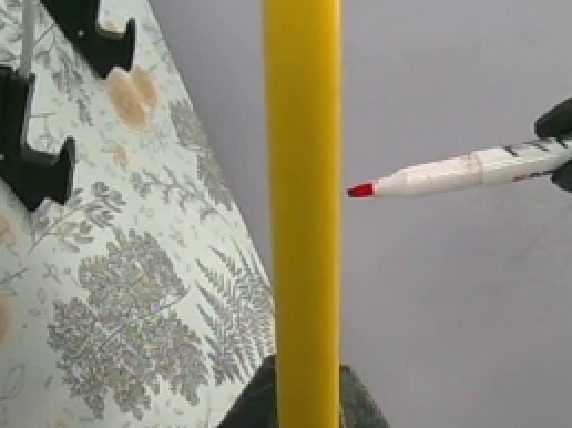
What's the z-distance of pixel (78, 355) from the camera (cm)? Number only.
40.7
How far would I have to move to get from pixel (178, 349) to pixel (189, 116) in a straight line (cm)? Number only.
22.2
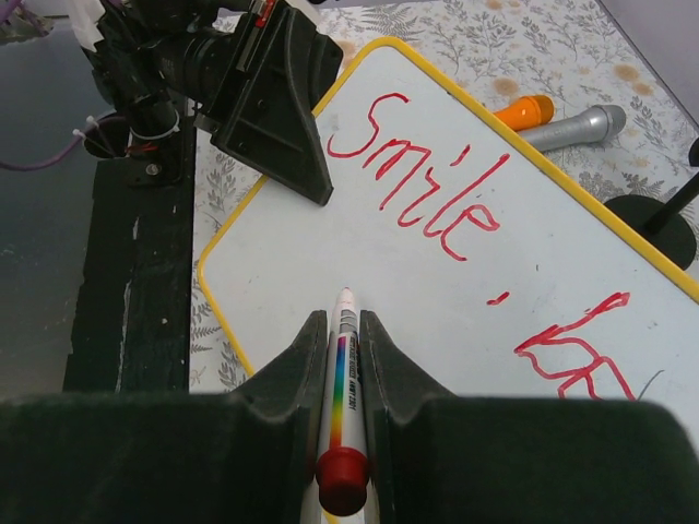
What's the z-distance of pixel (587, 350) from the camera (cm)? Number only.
18.0
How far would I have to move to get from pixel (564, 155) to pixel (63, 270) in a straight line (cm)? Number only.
64.4
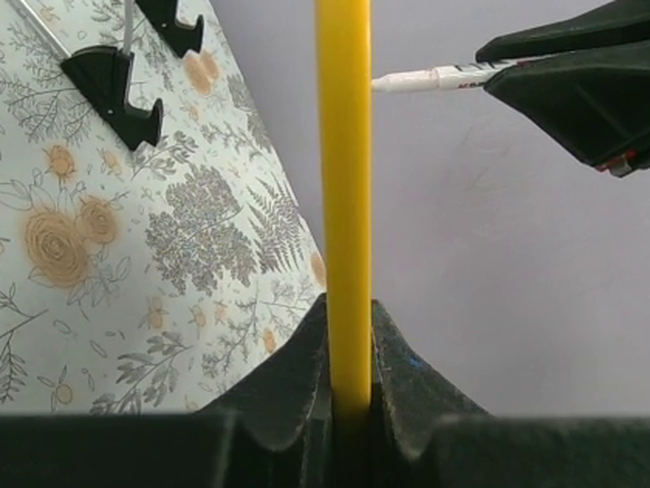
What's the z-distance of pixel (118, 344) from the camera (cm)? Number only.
34.1
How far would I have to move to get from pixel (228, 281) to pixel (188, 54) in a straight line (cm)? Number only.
22.3
